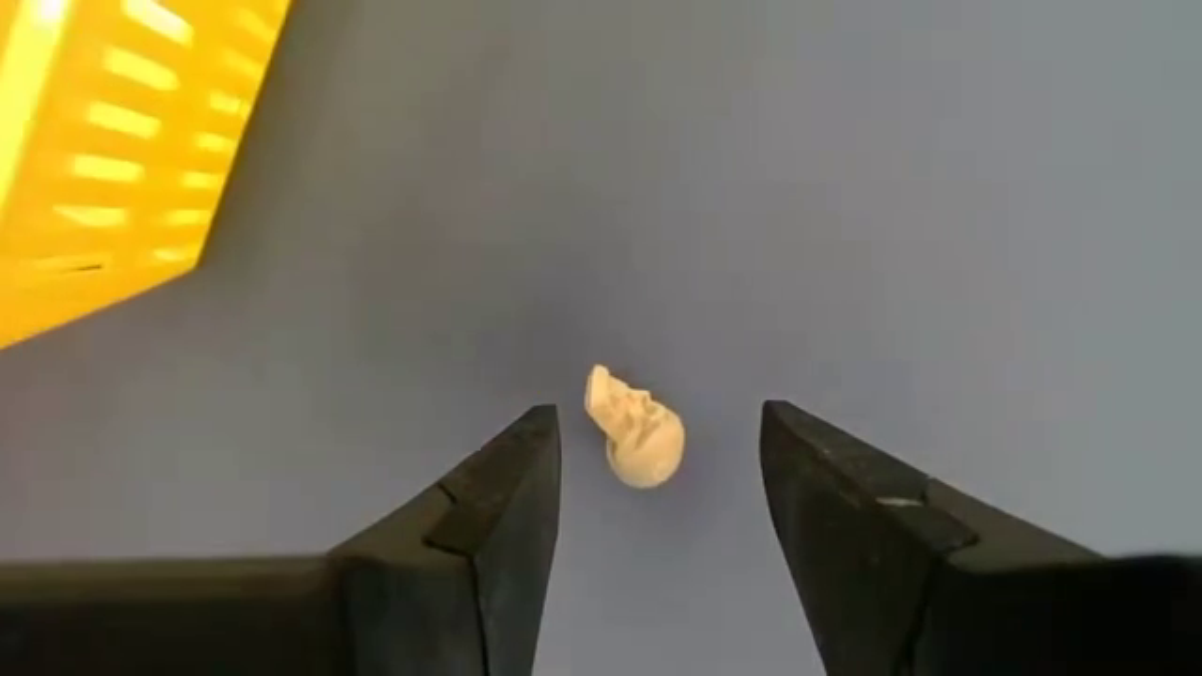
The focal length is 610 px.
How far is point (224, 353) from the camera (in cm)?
12.4
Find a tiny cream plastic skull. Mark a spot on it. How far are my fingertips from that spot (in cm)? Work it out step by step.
Where the fingertips would meet: at (656, 443), depth ≈ 10.9 cm
Tiny cream plastic skull: at (635, 430), depth ≈ 11.7 cm
Ahead = object depth - fingertip depth = 11.7 - 10.9 = 0.8 cm
Right of the fingertips ≈ -0.3 cm
Down from the fingertips ≈ -0.1 cm
Distance = √(ahead² + right² + down²) = √(0.8² + (-0.3)² + (-0.1)²) = 0.9 cm
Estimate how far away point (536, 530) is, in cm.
8.1
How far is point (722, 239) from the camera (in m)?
0.12
